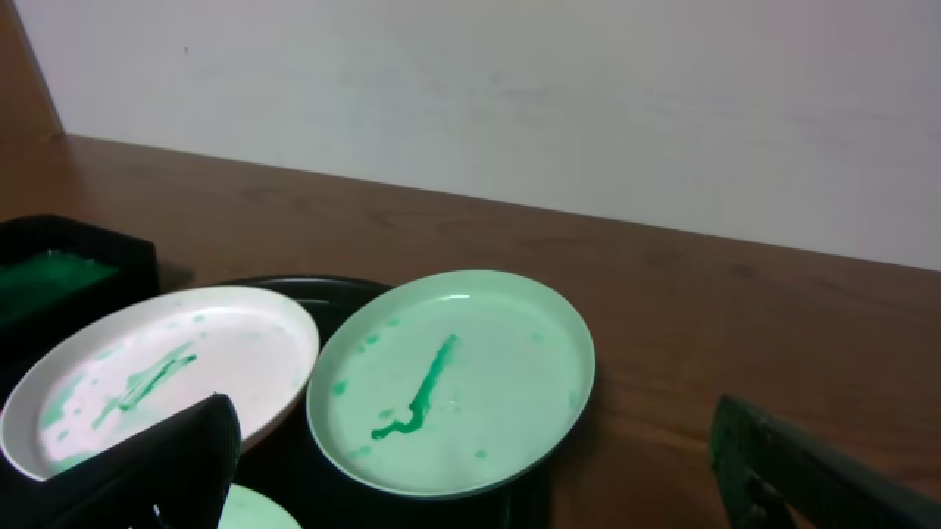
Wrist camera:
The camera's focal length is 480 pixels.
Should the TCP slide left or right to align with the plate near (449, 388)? left
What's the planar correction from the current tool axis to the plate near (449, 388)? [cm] left by 1.2, then down by 13.4
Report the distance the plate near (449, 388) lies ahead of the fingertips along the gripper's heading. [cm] 17.9
